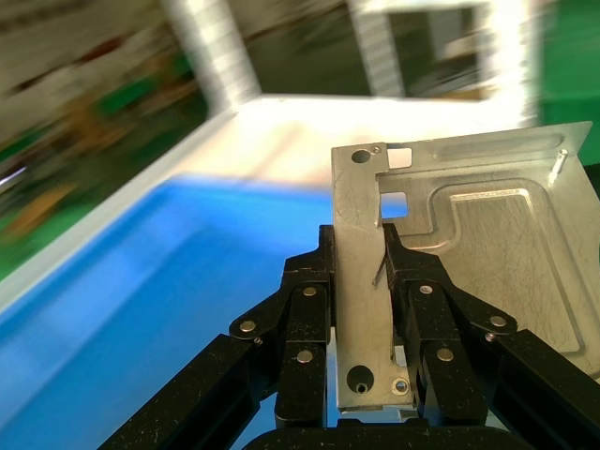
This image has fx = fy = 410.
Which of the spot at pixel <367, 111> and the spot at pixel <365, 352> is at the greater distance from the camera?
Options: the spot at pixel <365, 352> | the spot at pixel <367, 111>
the spot at pixel <367, 111>
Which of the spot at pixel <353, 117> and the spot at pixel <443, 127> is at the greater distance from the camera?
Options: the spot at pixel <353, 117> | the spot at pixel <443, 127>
the spot at pixel <353, 117>
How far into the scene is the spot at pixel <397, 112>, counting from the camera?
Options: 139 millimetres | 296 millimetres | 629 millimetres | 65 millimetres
629 millimetres
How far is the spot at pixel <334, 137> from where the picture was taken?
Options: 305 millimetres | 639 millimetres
639 millimetres
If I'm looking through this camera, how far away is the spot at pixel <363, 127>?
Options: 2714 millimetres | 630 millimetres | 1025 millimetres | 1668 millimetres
630 millimetres
